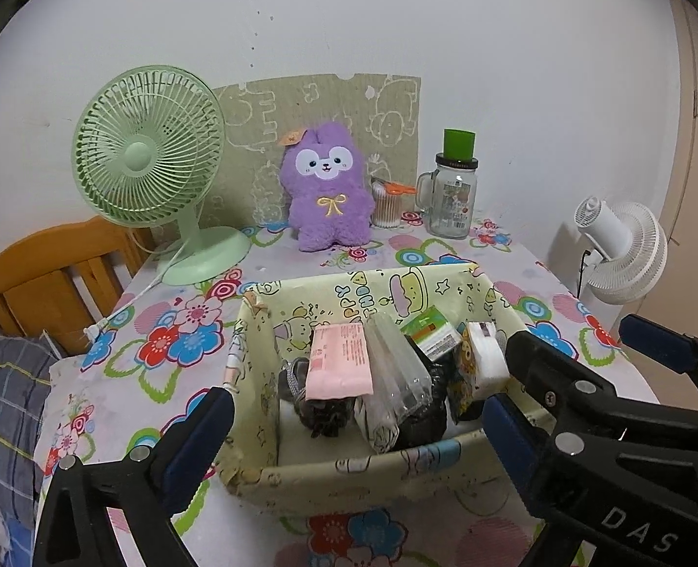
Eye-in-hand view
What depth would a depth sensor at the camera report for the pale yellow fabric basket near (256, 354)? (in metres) About 0.200m.
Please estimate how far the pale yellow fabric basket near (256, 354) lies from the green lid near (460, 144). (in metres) About 0.423m.
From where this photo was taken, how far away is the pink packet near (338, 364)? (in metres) About 0.184m.
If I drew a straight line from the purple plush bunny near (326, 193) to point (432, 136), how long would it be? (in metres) About 0.266m.
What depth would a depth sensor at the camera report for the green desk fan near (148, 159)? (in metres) About 0.270m.
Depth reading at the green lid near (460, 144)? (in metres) About 0.418m.
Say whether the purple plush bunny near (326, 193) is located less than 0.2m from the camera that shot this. No.
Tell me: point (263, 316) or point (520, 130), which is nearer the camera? Point (263, 316).
